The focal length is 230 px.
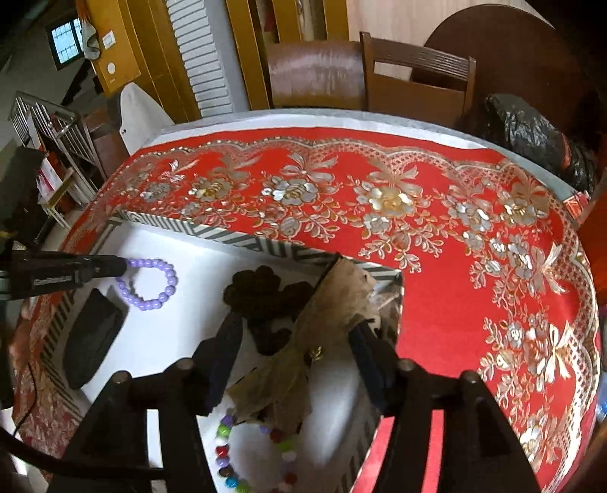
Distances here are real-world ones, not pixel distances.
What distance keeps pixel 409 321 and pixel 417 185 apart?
0.17m

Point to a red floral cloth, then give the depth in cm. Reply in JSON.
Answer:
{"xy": [436, 266], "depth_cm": 18.2}

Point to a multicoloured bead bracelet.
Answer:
(228, 467)

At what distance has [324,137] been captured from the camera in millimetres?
316

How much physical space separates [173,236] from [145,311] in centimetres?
8.6

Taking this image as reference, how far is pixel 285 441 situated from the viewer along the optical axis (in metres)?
0.12

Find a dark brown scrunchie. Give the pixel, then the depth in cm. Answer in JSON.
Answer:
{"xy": [262, 292], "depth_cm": 16.7}

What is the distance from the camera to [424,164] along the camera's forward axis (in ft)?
0.86

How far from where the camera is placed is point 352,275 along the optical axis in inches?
5.27

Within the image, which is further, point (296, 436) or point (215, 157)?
point (215, 157)

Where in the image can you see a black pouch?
(91, 341)

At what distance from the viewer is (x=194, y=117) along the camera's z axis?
90.2cm

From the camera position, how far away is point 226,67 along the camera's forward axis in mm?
710

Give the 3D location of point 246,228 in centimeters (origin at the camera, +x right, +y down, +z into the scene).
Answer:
(-4.8, -3.2, 23.2)

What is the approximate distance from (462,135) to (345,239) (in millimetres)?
370

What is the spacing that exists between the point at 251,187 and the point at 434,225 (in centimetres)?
21.1

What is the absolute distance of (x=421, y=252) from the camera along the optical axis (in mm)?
192

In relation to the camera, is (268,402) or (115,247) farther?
(115,247)

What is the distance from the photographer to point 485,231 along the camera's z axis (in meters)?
0.19

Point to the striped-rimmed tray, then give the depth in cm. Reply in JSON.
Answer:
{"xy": [243, 239], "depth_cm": 18.3}

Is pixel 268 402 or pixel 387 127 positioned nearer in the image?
pixel 268 402

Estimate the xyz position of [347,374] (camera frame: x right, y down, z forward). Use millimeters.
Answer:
(37, 80, 145)
